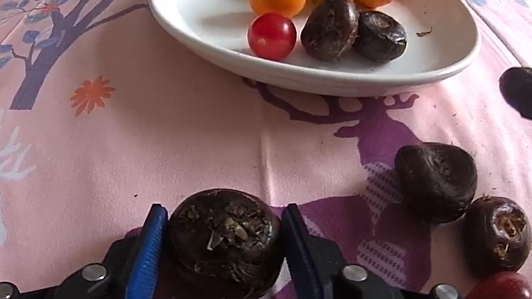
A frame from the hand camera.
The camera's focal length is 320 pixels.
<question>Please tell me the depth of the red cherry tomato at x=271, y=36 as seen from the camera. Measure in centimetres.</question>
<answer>17.0cm</answer>
